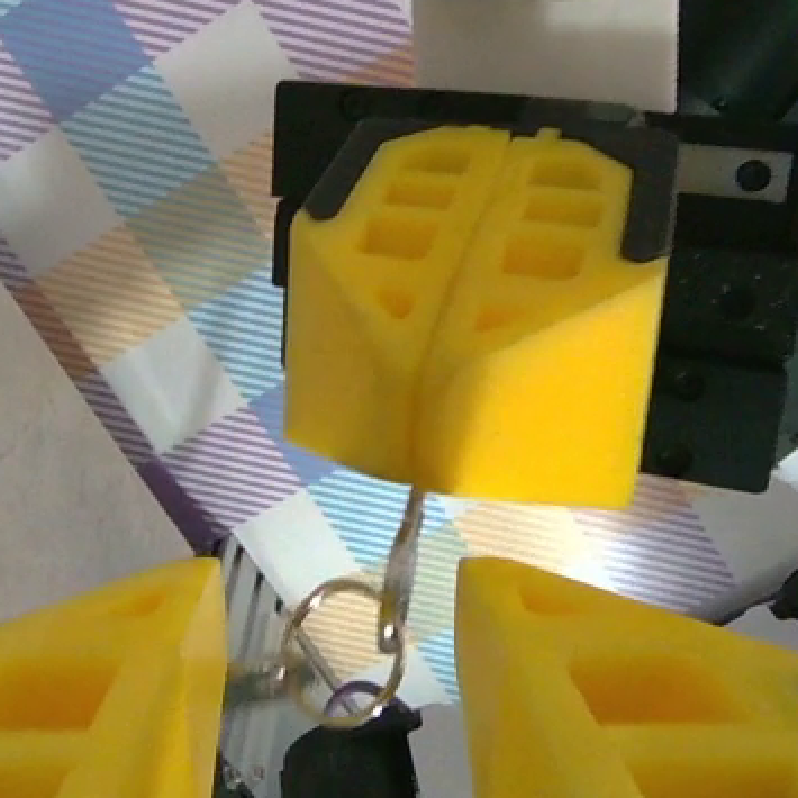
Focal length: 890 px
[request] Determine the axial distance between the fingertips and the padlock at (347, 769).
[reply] Approx. 20 cm
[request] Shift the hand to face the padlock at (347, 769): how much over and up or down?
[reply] Right: 1 cm, down: 32 cm
